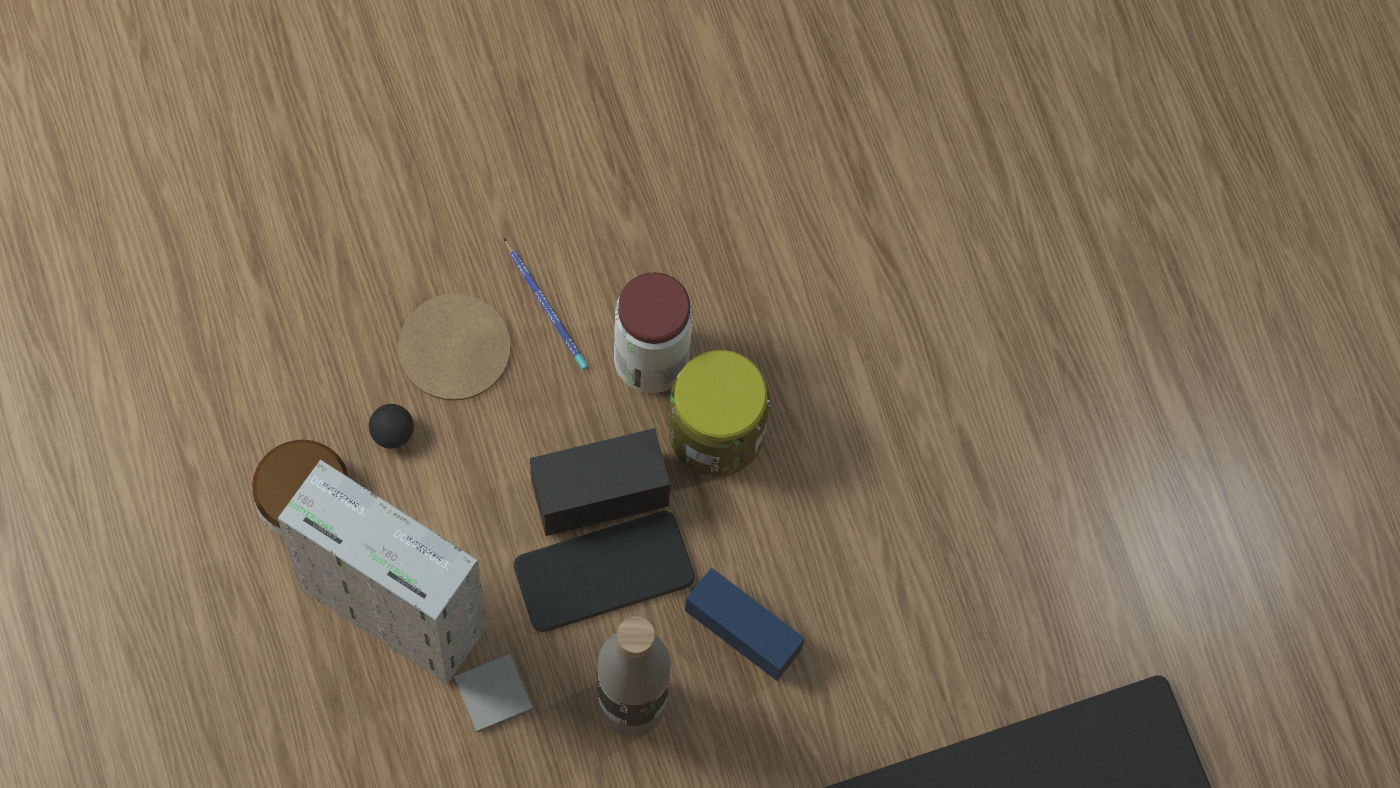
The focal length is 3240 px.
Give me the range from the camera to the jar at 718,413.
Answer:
278 centimeters
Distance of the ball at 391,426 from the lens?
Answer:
284 centimeters
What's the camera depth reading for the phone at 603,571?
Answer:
284 centimeters
